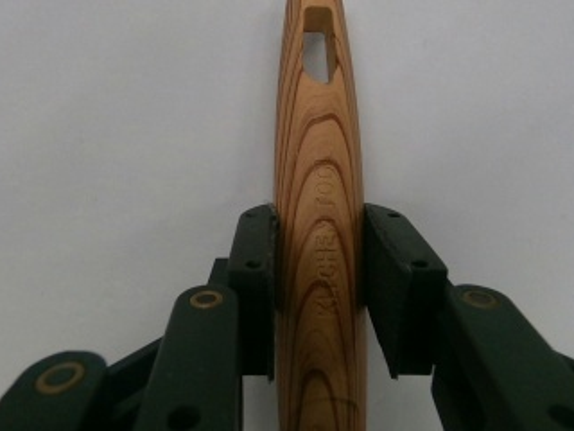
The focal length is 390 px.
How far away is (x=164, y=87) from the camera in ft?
0.377

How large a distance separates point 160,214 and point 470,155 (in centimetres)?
9.3

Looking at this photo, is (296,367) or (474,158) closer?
(296,367)

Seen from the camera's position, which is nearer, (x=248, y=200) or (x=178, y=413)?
(x=178, y=413)

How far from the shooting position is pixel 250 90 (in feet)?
0.379

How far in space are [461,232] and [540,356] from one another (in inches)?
2.41

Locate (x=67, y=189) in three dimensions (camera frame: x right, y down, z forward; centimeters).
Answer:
(-6.4, -0.8, 11.2)

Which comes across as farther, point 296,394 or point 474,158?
point 474,158

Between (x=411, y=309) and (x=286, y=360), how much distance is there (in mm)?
32

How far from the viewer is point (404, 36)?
0.118 m

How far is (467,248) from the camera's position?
0.115 metres

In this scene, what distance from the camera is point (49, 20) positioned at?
0.116 m

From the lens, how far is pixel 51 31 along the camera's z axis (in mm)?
115

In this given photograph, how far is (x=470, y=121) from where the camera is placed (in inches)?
4.58

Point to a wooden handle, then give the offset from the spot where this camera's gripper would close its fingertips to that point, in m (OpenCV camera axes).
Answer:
(316, 180), offset (-0.001, -0.015, -0.022)

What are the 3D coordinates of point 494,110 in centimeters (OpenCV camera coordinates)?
(6.2, -3.1, 11.7)

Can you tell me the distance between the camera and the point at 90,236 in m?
0.111
